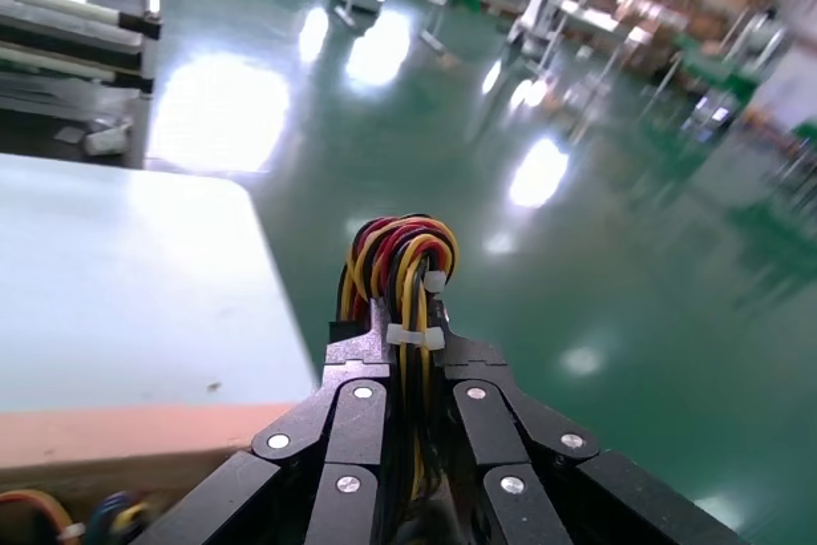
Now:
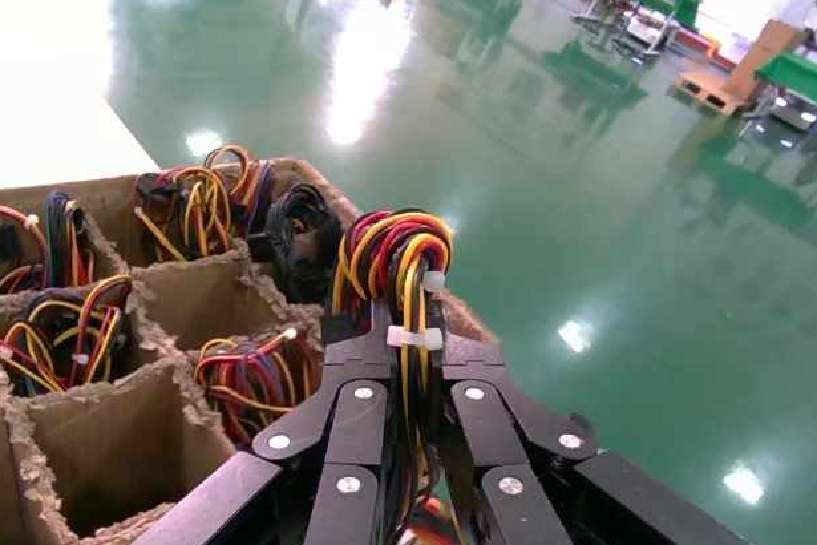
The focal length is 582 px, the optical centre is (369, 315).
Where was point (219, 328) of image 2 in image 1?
out of view
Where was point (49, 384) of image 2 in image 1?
out of view
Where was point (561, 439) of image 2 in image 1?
on the gripper
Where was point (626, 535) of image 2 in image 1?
on the gripper
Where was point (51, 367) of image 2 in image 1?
out of view
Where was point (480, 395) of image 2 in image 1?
on the gripper
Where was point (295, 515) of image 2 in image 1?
on the gripper
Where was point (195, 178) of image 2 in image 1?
hidden
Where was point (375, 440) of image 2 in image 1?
on the gripper
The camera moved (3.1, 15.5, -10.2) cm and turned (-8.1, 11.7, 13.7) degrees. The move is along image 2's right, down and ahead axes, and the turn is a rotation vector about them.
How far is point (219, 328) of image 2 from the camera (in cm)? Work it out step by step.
Match in image 1: out of view, so can't triangulate
Estimated depth ~ 44.5 cm
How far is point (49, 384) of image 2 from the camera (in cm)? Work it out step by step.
Match in image 1: out of view, so can't triangulate
Estimated depth ~ 31.4 cm
